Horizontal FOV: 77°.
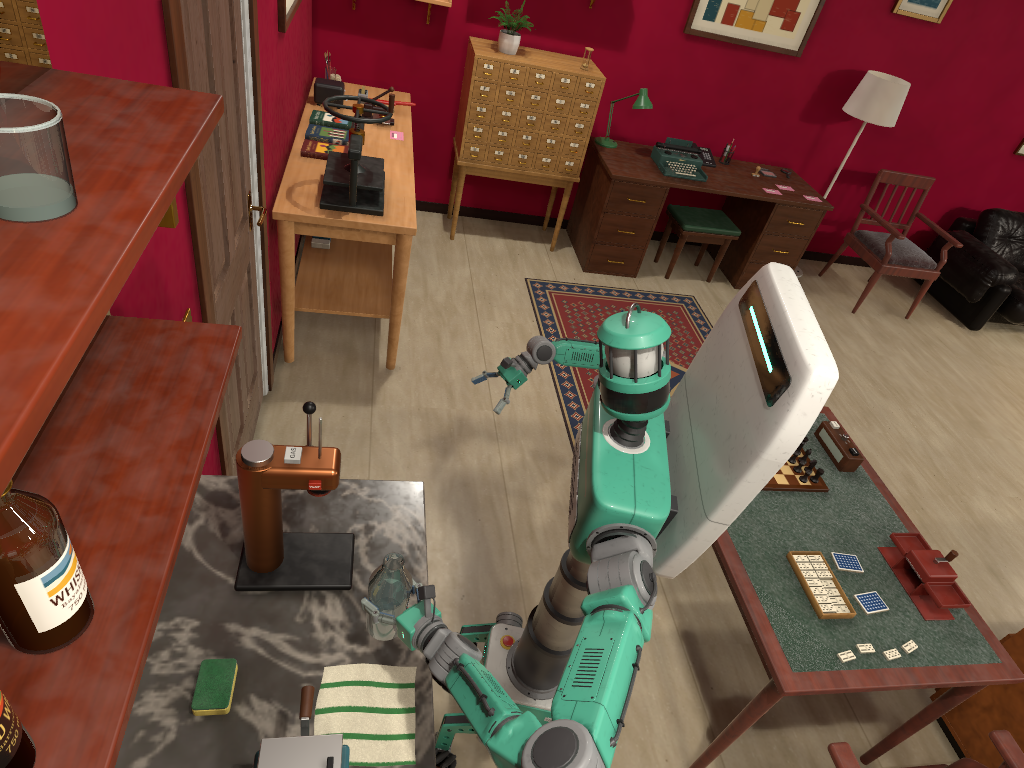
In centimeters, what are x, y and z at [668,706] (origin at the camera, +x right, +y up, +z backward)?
(57.0, -117.5, -234.4)

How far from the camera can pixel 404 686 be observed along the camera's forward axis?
1.322 meters

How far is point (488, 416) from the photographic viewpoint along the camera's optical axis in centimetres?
332.8

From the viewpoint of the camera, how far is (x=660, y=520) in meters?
1.178

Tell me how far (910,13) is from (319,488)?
17.177ft

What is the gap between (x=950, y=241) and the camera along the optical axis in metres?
4.833

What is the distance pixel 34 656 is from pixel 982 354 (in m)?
6.020

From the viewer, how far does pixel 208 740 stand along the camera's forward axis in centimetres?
117.9

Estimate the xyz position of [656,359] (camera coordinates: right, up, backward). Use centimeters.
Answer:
(26.4, 4.5, -117.5)

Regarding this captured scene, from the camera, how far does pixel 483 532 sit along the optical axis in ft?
9.075

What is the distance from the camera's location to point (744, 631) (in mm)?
2652

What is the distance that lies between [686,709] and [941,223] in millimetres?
5261

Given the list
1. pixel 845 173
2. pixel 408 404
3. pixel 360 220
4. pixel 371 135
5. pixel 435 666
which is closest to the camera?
pixel 435 666

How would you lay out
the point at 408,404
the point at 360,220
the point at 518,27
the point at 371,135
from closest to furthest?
the point at 360,220 < the point at 408,404 < the point at 371,135 < the point at 518,27

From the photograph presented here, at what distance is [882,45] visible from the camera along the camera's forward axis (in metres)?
4.581

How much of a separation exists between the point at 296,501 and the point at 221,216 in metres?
1.002

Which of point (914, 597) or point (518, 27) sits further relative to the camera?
point (518, 27)

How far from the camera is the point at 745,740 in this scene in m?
2.306

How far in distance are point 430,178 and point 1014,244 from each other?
4807 mm

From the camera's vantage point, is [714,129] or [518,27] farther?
[714,129]

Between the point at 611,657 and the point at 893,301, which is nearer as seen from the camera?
the point at 611,657

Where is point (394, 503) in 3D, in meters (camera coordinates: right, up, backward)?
(-0.305, -0.310, -1.669)

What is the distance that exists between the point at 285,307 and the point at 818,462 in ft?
7.993
